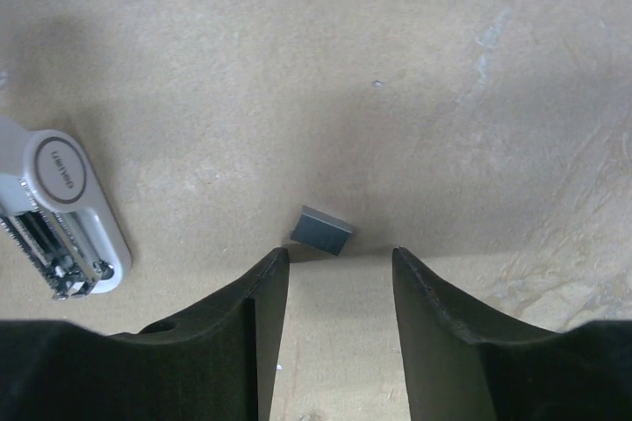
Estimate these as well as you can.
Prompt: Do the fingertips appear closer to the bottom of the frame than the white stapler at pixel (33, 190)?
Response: Yes.

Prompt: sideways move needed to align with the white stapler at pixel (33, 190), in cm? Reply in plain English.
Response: Compared with the fingertips, the white stapler at pixel (33, 190) sits off to the side by 8.7 centimetres to the left.

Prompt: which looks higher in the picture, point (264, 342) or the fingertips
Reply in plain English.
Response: In the picture, the fingertips appear higher than point (264, 342).

